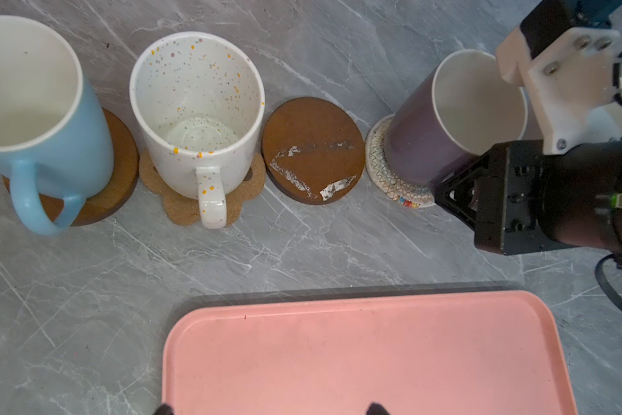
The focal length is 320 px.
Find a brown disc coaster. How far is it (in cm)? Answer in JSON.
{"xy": [312, 136], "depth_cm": 32.7}
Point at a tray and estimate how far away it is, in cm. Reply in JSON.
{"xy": [277, 373], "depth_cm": 27.6}
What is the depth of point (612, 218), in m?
0.16
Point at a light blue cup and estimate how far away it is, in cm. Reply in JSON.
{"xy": [6, 97], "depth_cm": 22.4}
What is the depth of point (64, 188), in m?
0.23
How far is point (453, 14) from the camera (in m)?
0.42
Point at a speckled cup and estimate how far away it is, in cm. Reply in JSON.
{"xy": [198, 99], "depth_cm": 28.3}
